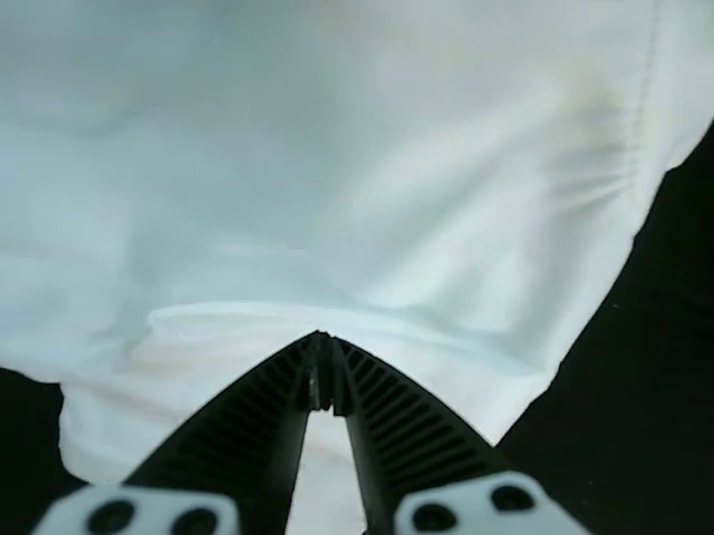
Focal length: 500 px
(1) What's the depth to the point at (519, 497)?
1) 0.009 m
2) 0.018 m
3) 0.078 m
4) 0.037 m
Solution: 3
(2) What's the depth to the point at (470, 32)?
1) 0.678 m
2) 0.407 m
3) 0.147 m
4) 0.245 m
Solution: 3
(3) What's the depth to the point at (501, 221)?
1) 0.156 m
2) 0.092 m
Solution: 1
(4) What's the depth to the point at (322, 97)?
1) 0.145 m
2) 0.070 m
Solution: 1
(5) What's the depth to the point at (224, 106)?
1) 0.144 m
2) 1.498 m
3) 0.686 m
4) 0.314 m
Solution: 1
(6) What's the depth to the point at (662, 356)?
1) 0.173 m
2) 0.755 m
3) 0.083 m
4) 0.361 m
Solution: 1
